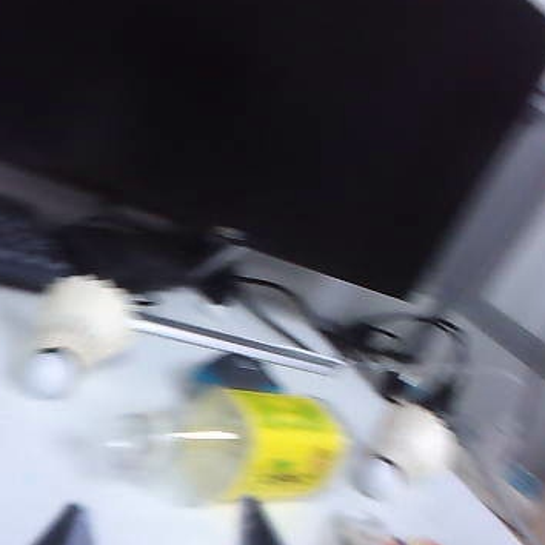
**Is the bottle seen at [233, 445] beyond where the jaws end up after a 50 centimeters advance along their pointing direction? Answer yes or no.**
no

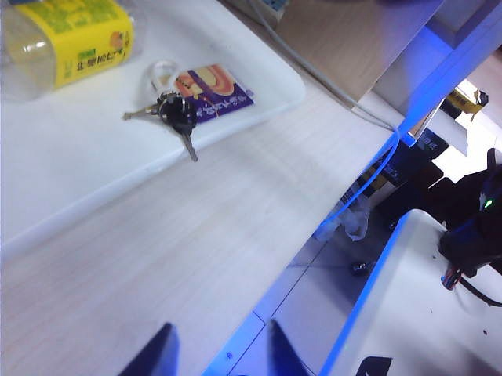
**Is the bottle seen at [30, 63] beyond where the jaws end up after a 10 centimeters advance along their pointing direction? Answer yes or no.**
yes

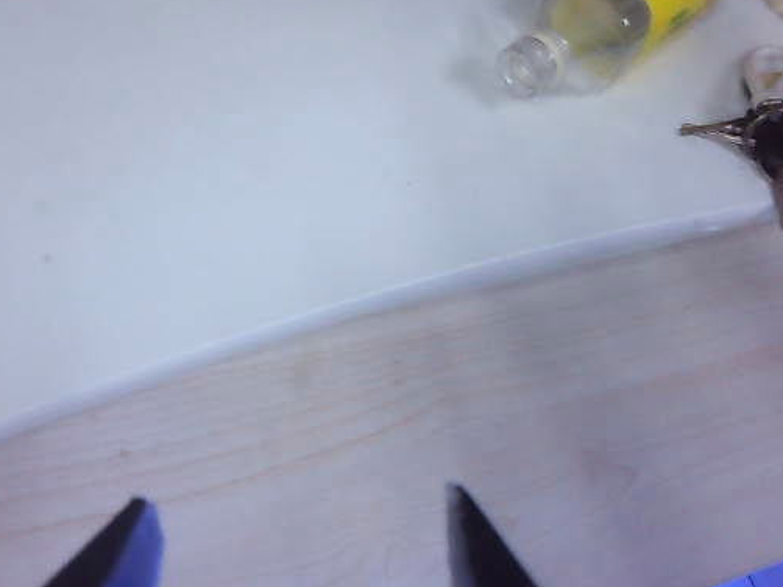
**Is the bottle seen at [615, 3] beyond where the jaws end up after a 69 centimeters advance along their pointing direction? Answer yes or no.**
no

